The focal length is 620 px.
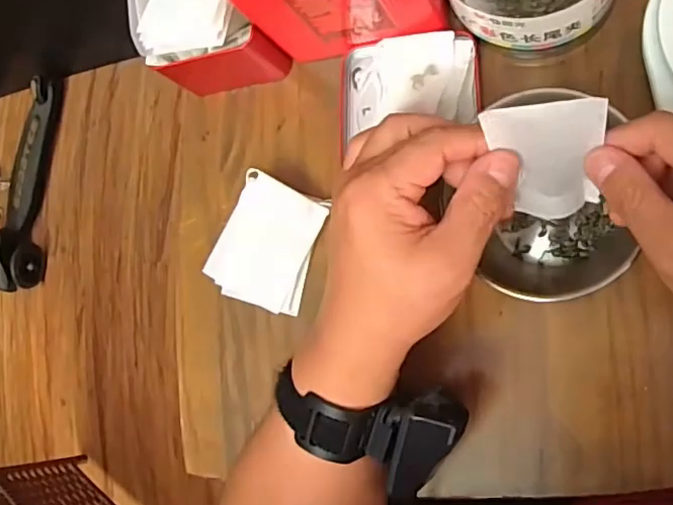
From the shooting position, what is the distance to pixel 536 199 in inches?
12.10

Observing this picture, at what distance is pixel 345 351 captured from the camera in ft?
1.002

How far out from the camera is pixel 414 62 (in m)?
0.400

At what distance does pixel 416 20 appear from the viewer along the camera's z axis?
1.260 feet

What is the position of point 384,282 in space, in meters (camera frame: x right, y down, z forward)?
(0.022, 0.014, 0.287)

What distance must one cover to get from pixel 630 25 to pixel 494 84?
10.1 cm

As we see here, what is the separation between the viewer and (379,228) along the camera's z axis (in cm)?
28.2

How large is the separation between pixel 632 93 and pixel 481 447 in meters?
0.247

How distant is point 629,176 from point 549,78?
143mm

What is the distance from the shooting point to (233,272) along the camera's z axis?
424mm

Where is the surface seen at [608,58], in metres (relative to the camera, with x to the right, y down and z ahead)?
(0.174, -0.126, 0.363)

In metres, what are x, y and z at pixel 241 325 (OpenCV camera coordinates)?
(-0.069, 0.052, 0.440)

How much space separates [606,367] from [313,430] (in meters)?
0.176

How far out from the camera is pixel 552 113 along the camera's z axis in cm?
25.9

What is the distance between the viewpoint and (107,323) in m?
1.395

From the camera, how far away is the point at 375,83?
1.371 ft
